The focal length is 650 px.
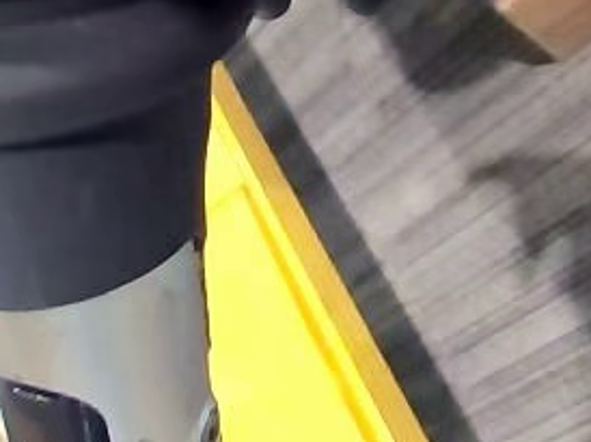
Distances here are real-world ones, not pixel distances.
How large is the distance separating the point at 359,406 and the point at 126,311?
0.44 metres

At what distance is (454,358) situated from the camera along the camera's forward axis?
2.114 feet

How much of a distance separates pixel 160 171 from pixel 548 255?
587 mm

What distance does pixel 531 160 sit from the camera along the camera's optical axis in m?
0.60

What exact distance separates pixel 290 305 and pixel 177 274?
0.43 metres

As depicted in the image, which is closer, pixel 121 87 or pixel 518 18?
pixel 121 87

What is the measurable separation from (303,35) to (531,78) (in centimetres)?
25.8

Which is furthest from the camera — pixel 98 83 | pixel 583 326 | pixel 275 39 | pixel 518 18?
pixel 275 39

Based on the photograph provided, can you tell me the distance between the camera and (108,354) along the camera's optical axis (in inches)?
2.58

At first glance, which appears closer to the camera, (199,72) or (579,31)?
(199,72)

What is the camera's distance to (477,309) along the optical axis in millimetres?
632

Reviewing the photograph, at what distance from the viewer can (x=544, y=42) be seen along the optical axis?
0.52 meters

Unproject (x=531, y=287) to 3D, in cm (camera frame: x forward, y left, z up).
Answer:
(60.6, -21.2, -5.8)

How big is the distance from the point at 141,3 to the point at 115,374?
1.46 inches

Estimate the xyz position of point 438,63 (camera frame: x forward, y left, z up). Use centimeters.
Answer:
(64.8, -14.4, 15.9)

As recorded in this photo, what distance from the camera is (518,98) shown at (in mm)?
608

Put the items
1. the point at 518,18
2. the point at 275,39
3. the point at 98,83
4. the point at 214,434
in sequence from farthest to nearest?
the point at 275,39, the point at 518,18, the point at 214,434, the point at 98,83

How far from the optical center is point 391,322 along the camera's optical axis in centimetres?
67.9

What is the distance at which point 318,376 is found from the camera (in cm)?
48.1

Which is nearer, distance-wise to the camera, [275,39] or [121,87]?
[121,87]

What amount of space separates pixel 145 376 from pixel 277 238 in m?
0.46

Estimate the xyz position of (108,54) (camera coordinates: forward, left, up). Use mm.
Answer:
(50, 15, 13)

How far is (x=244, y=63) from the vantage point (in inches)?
30.51
